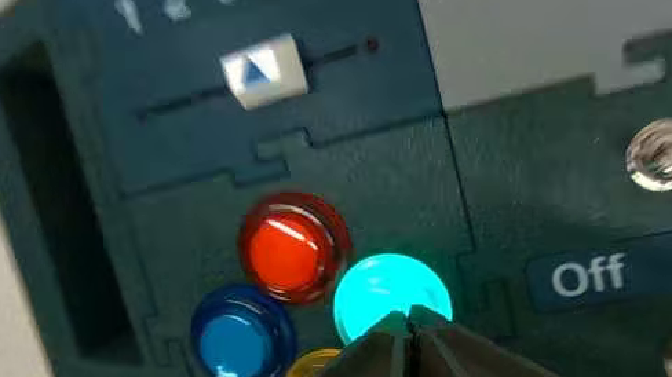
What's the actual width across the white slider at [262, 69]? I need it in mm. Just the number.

19

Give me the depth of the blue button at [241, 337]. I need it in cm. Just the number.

16.6

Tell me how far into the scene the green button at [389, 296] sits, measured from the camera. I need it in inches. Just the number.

6.1

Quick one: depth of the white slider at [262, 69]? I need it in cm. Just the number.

14.5

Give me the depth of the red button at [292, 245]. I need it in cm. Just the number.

15.8

